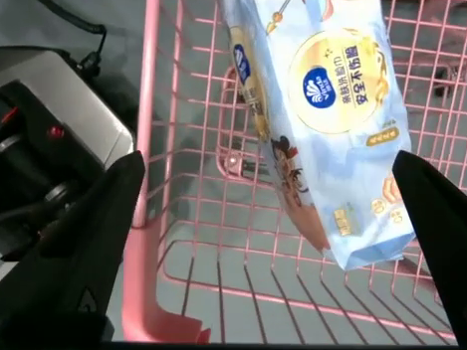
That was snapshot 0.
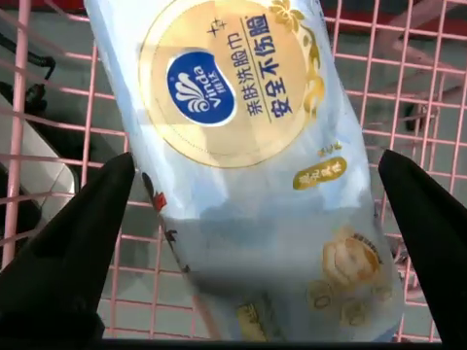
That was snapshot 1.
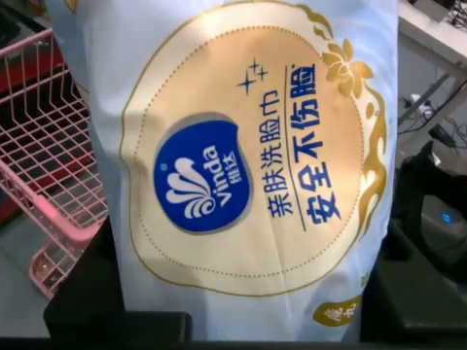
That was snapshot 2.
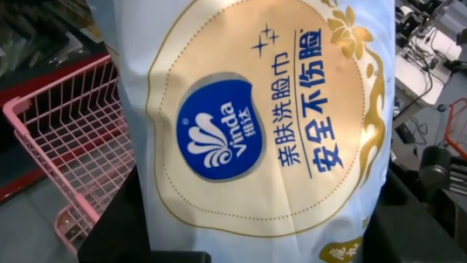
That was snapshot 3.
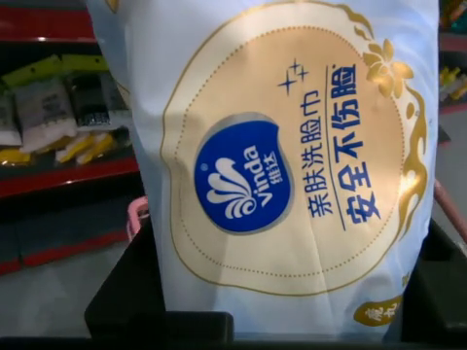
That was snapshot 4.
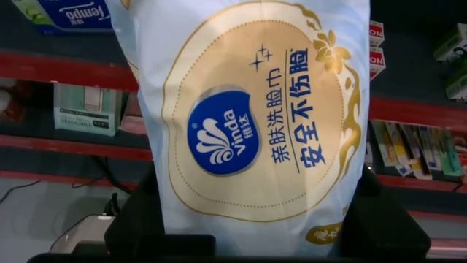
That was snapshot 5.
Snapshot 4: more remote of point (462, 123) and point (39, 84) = Point (462, 123).
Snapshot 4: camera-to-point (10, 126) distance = 75.3 cm.
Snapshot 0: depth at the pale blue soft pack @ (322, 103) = 21.0 cm.
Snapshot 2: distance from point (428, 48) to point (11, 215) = 143.0 cm.
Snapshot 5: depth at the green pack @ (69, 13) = 31.3 cm.
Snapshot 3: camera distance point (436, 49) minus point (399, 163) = -28.3 cm.
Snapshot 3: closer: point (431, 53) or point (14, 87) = Point (14, 87).
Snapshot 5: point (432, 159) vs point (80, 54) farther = Point (432, 159).
